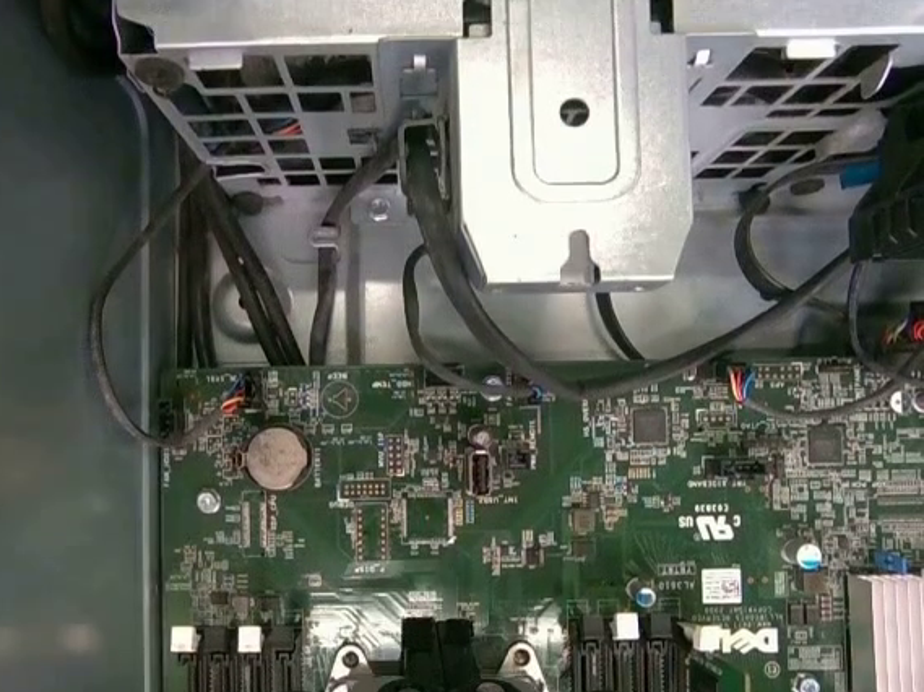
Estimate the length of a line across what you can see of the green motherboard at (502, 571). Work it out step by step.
Real size: about 24.0 cm
Edges: (163, 571), (910, 571)
Size in the image = 910 - 163 = 747 px
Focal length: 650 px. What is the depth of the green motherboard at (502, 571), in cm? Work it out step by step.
Distance = focal length * real size / size in the image = 650 * 24.0 / 747 = 20.9 cm
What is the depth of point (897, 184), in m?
0.16
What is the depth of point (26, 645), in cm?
14.3
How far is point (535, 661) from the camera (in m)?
0.21
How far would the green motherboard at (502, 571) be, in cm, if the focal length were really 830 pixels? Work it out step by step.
Distance = focal length * real size / size in the image = 830 * 24.0 / 747 = 26.7 cm
